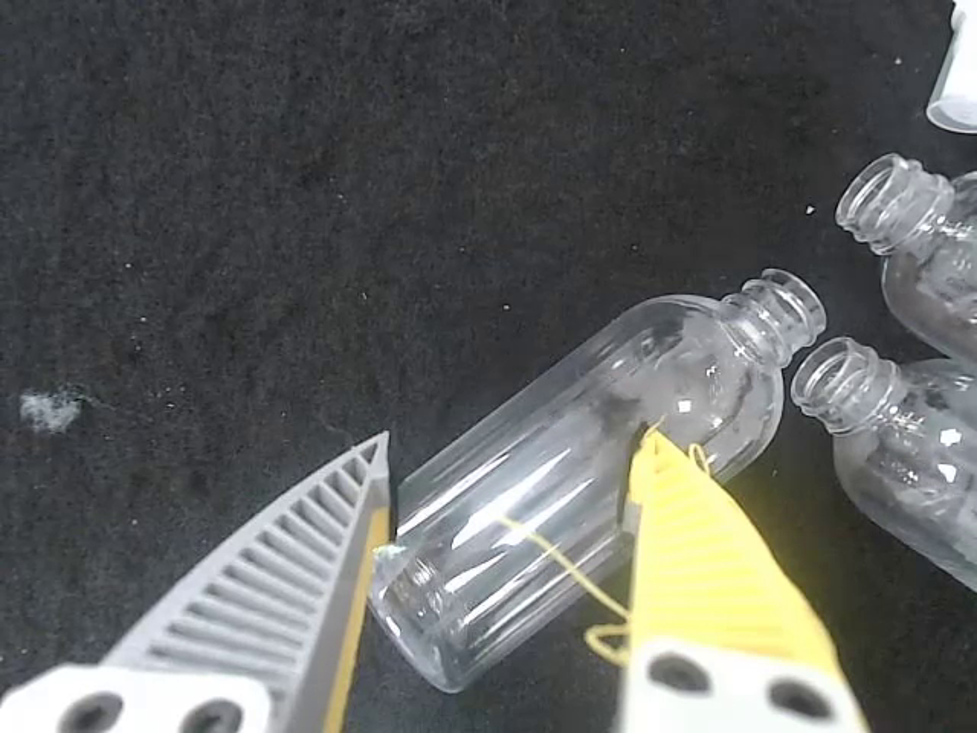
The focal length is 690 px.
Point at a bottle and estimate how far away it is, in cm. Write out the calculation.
Pixel: (690, 365)
Endpoints: (383, 625), (808, 288)
Span in the image = sqrt((808 - 383)**2 + (625 - 288)**2) = 542 px
Real span ~ 11.4 cm
Distance = focal length * real span / span in the image = 690 * 11.4 / 542 = 14.5 cm
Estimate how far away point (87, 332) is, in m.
0.167
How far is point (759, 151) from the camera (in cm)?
17.6
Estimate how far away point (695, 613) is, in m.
0.088
